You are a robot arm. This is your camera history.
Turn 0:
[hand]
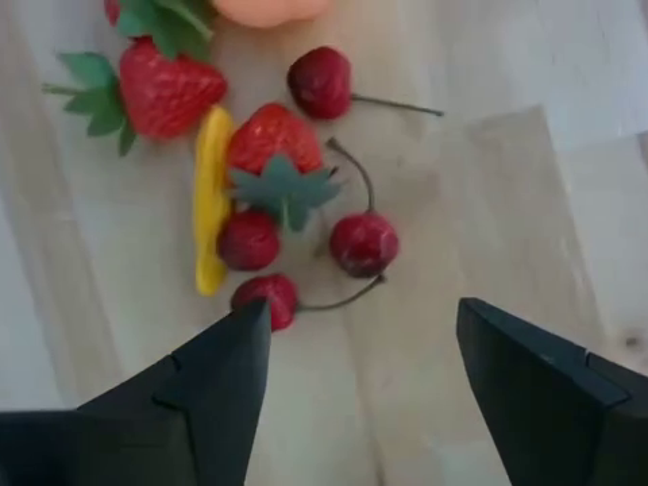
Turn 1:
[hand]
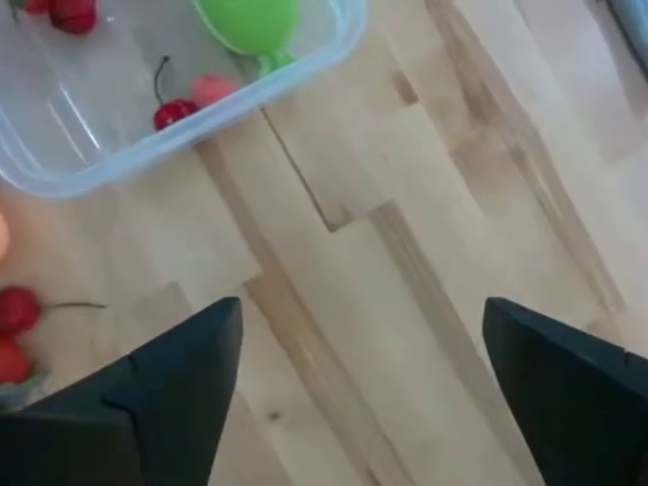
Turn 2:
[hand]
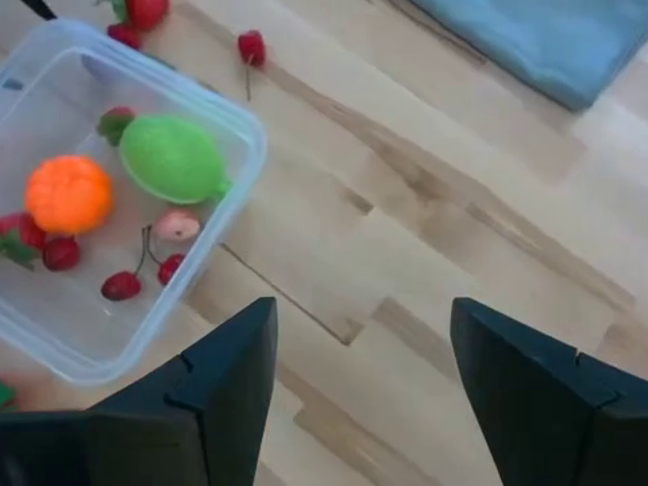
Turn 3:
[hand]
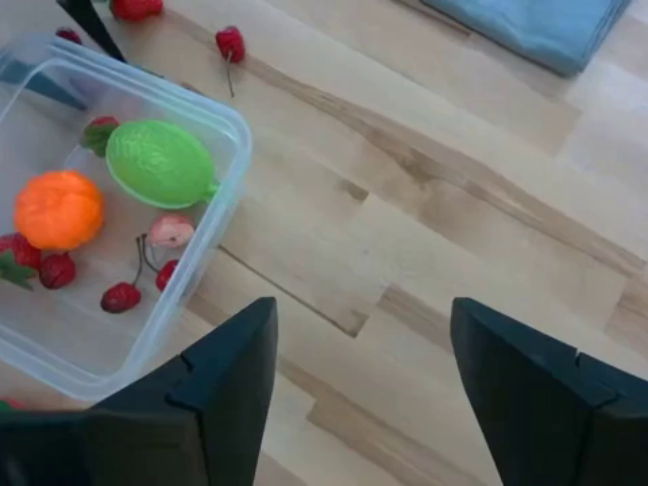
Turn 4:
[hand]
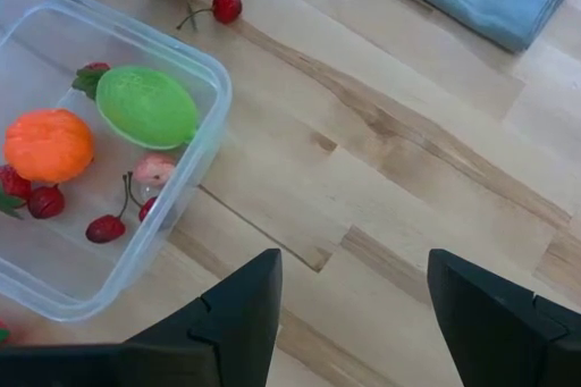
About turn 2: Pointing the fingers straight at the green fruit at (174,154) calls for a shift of 11 cm to the left and 1 cm up.
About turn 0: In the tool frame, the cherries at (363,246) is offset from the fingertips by 0 cm to the left, 0 cm up and 4 cm forward.
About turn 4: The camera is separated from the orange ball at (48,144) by 24 cm.
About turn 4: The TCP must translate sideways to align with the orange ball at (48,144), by 19 cm to the left.
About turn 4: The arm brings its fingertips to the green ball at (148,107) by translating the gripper 13 cm to the left, 3 cm up and 14 cm forward.
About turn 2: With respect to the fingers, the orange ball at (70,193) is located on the left.
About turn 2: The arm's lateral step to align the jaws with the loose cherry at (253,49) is 7 cm to the left.
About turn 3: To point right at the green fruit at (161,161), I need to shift 11 cm to the left and 1 cm up.
